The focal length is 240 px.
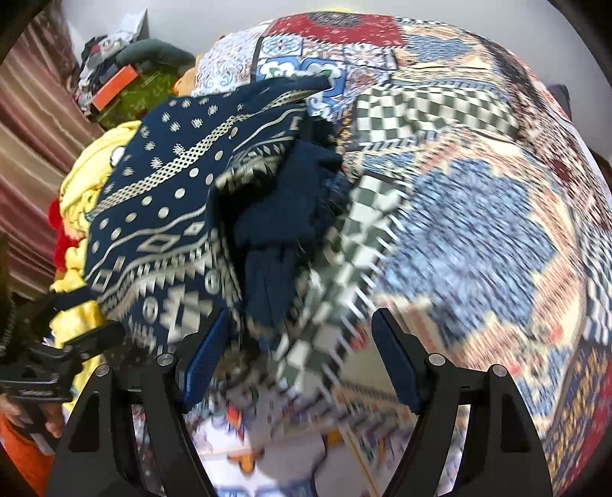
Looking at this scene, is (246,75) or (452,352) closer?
(452,352)

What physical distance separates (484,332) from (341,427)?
8.0 centimetres

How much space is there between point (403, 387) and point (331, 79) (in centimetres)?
34.0

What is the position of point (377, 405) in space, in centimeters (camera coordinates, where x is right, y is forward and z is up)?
(3.6, 8.8, -7.0)

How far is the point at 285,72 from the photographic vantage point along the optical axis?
25.1 cm

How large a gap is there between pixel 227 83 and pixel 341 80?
0.515ft

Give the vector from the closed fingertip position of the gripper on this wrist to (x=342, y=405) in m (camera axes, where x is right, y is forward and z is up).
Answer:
(0.020, -0.036, -0.035)

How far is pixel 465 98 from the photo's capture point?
0.488 feet

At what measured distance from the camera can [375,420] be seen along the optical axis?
85 mm

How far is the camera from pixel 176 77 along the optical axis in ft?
3.377

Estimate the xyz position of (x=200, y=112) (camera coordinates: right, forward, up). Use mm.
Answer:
(-113, 220, 161)

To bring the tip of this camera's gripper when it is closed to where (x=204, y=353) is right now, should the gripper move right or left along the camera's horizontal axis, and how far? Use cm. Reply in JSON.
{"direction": "left", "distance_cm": 3.6}

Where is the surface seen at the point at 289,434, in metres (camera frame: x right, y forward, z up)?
(-0.005, 0.090, -0.088)

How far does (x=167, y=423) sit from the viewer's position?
0.043m

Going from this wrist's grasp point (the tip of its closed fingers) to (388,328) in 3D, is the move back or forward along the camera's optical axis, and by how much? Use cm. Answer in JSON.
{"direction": "back", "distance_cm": 4.2}

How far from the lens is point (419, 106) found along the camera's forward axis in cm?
16.5

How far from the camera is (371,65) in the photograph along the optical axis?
0.239 meters

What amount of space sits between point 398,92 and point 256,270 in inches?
8.35

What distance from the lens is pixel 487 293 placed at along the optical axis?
8.5 cm

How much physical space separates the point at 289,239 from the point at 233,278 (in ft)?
0.125

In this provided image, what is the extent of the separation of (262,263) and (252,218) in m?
0.030

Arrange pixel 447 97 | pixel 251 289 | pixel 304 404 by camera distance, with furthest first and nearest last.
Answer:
pixel 447 97, pixel 251 289, pixel 304 404

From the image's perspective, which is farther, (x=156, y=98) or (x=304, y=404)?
(x=156, y=98)

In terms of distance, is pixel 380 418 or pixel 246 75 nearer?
pixel 380 418

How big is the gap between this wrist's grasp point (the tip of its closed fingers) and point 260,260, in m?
0.039

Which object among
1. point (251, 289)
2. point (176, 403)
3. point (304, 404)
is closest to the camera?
point (176, 403)

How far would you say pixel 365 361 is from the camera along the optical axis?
0.327 feet
